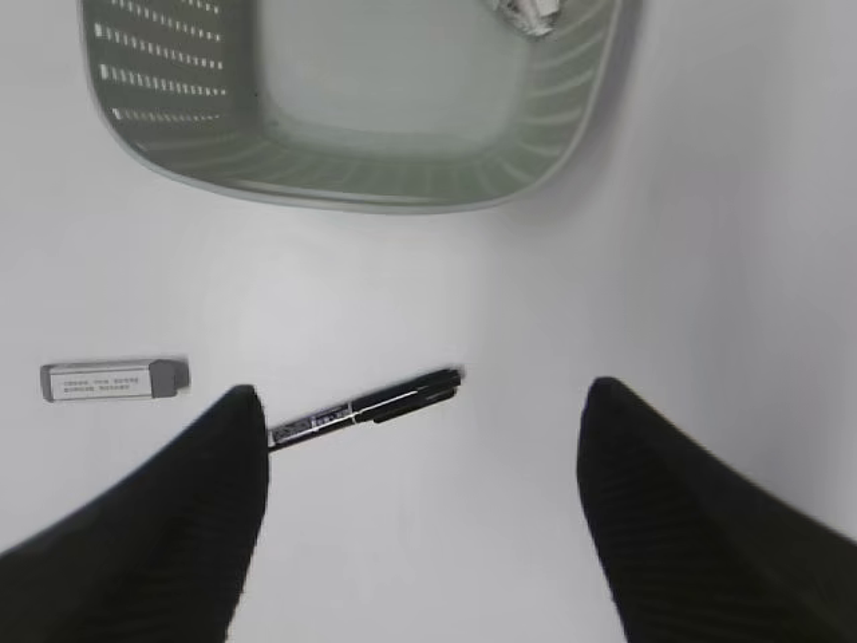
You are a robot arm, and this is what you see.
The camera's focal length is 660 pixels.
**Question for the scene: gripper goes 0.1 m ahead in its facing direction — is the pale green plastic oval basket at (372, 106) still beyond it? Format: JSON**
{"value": true}

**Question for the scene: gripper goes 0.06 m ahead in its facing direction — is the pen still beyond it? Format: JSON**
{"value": true}

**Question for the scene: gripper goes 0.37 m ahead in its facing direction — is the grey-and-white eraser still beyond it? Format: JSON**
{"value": false}

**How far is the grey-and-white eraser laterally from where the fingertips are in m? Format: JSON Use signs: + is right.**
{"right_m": -0.126}

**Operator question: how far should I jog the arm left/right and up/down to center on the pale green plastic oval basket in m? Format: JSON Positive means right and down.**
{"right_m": -0.018, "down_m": -0.032}

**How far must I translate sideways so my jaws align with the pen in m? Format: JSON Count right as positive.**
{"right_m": -0.010}

